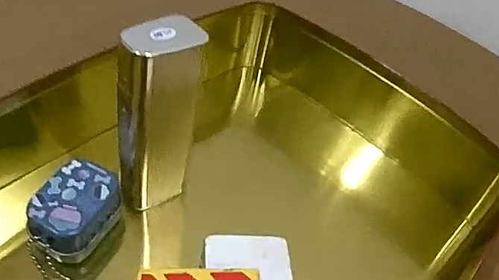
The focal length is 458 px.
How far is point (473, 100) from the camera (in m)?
0.341
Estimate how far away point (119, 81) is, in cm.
17.1
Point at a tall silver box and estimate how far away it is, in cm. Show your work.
Pixel: (163, 117)
Edge pixels: (117, 112), (195, 114)
Size in the image = √((195 − 117)² + (114 − 112)²) = 78 px
True size ≈ 3.3 cm
Distance = focal length × true size / size in the image = 458 × 3.3 / 78 = 19.4 cm
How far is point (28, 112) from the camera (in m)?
0.206
